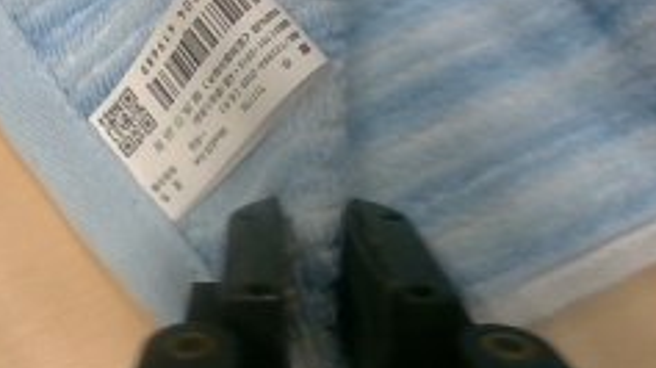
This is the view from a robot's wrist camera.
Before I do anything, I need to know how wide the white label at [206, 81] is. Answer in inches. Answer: 1.8 in
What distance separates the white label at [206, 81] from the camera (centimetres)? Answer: 12.1 cm
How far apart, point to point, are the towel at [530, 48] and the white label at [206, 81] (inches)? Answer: 2.6 in
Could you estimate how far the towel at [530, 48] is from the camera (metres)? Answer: 0.123 m
